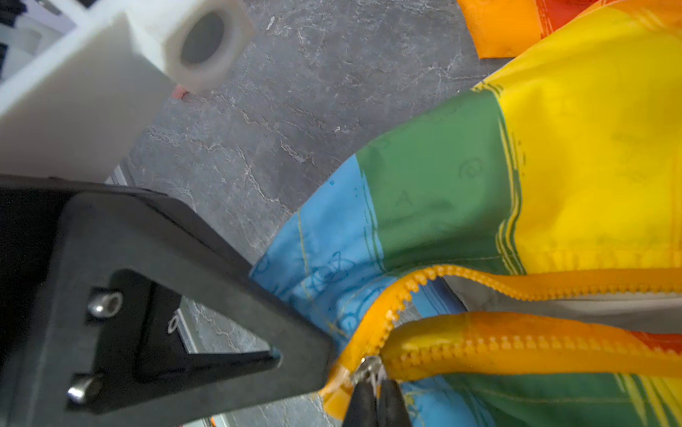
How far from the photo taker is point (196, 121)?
1.217 ft

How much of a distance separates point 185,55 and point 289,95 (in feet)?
0.647

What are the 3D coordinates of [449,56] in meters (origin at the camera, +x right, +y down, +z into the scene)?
(0.071, -0.095, 0.212)

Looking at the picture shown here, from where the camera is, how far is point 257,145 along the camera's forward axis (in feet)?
0.992

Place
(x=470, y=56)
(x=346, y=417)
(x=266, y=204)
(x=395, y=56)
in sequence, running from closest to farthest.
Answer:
(x=346, y=417), (x=470, y=56), (x=395, y=56), (x=266, y=204)

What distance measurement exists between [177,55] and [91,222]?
4.7 centimetres

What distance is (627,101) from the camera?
90 millimetres

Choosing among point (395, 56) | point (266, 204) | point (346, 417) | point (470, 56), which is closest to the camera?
point (346, 417)

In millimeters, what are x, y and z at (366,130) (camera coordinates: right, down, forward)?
(19, -55, 237)

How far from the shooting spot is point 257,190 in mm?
288

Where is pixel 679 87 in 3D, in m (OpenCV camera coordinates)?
(0.094, -0.033, 0.085)

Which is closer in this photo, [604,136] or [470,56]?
[604,136]

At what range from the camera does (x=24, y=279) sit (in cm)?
9.0

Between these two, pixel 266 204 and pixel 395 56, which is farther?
pixel 266 204

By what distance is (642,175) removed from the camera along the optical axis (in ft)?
0.294

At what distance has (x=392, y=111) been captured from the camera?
0.749ft

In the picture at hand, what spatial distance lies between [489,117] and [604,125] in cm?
3.2

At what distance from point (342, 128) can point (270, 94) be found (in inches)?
3.75

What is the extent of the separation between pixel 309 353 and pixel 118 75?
94mm

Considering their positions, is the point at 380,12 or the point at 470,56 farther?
the point at 380,12

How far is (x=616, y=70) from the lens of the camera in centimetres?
9.3

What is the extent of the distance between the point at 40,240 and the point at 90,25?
0.051m

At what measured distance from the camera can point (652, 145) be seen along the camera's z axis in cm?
8.8
